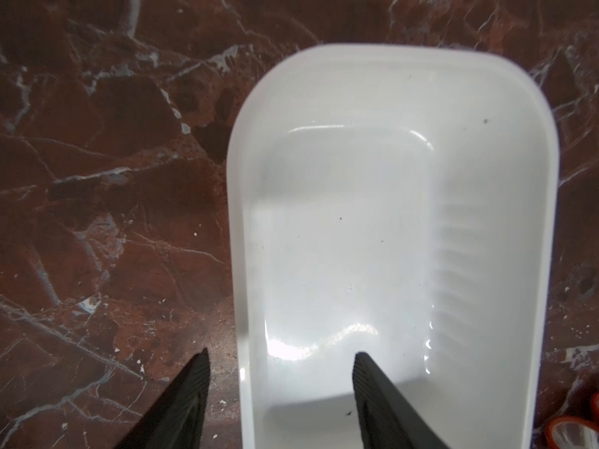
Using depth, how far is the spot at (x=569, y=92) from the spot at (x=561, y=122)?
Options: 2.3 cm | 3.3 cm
2.3 cm
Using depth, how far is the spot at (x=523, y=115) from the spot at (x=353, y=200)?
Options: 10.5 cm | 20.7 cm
10.5 cm
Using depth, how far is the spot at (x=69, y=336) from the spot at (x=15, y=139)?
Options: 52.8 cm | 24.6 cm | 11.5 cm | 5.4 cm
11.5 cm
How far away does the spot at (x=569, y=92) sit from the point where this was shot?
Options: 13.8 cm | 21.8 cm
21.8 cm
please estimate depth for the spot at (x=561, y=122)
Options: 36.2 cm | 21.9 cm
21.9 cm
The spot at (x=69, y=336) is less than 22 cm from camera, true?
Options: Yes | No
Yes
